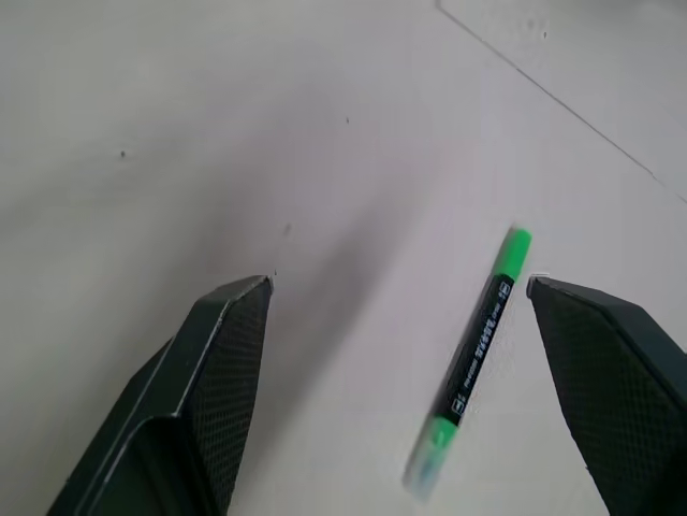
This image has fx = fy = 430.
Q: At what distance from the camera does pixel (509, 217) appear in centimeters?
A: 22.6 centimeters
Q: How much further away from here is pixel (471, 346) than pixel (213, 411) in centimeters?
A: 12.5 centimeters
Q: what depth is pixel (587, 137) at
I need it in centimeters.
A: 27.8 centimeters
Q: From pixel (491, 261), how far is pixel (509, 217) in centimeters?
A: 3.1 centimeters
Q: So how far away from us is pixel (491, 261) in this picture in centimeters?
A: 21.2 centimeters
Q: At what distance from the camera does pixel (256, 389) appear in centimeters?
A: 9.0 centimeters
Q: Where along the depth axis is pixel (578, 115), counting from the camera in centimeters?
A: 28.2 centimeters
